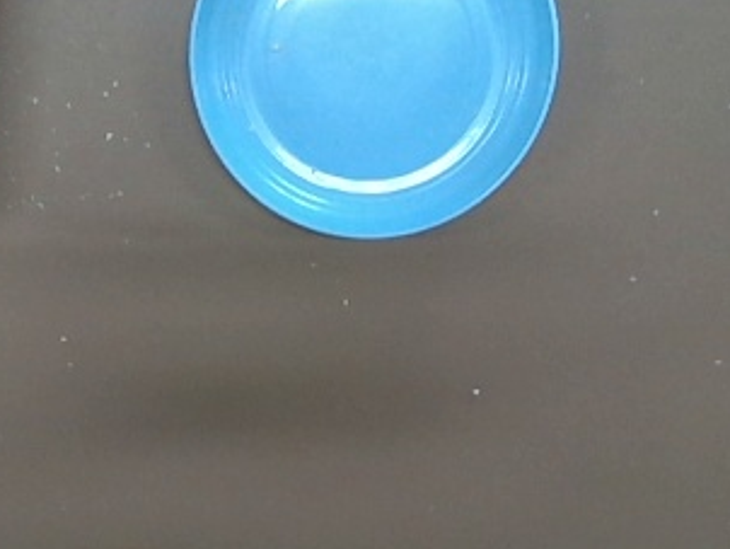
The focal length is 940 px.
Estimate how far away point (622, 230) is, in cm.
54.9
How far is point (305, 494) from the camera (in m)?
0.601
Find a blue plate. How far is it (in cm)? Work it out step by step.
Location: (375, 35)
Edge pixels: (192, 50), (557, 50)
Span in pixels = 557 - 192 = 365 px
Physical span ≈ 19.6 cm
Depth = focal length · physical span / span in pixels = 940 · 19.6 / 365 = 50.5 cm
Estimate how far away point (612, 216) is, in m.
0.547
